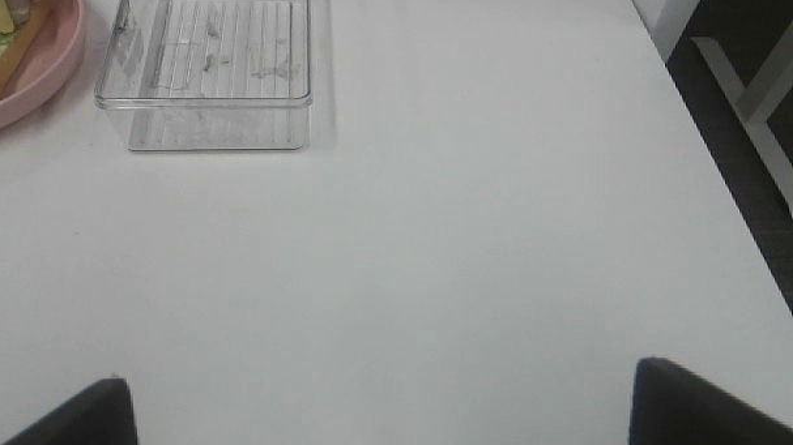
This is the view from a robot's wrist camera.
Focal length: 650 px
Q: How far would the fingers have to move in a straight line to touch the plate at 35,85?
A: My estimate: 40.4cm.
